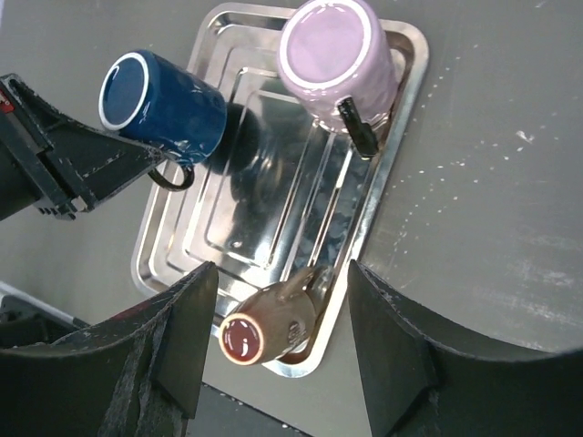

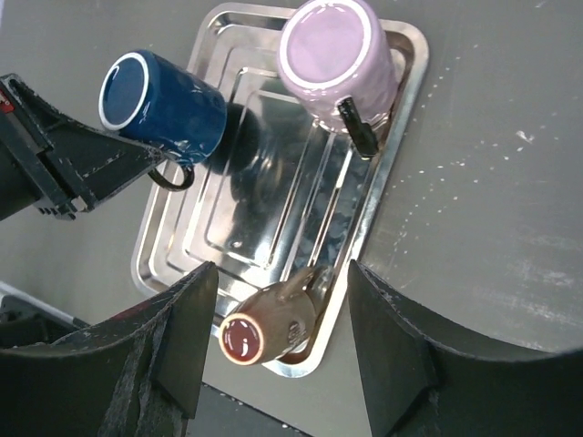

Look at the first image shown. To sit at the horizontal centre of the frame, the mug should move right.
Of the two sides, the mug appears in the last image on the left.
